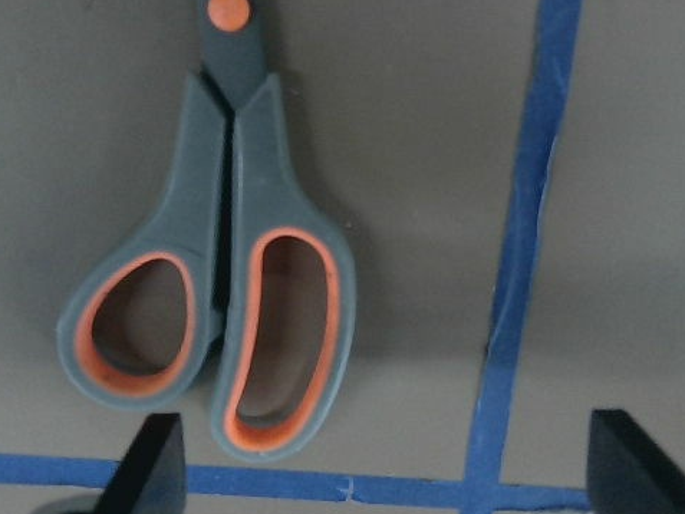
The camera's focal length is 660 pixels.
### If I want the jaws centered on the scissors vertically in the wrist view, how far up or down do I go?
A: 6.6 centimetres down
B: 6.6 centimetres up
B

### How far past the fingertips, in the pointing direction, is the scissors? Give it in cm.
1.5 centimetres

